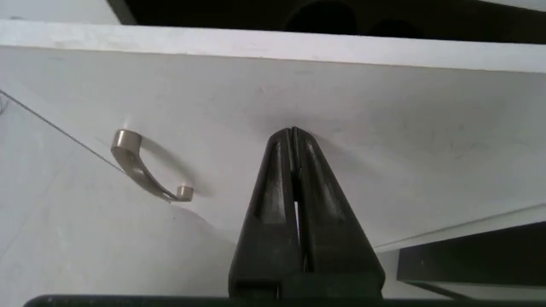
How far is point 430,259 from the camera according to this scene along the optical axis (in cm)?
63.9

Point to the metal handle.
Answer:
(136,168)

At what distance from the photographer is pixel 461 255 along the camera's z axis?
540 millimetres

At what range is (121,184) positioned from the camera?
2.725 ft

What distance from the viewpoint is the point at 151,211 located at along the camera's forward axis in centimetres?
80.1

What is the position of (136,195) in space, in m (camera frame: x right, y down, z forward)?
(-0.396, 0.126, 0.812)

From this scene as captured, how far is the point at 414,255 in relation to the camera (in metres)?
0.72

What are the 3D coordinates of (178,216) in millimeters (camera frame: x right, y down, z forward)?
(-274, 188, 821)

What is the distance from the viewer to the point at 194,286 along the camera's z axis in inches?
29.47

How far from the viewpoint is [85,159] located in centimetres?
85.1

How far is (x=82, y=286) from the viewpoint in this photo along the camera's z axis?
745 mm
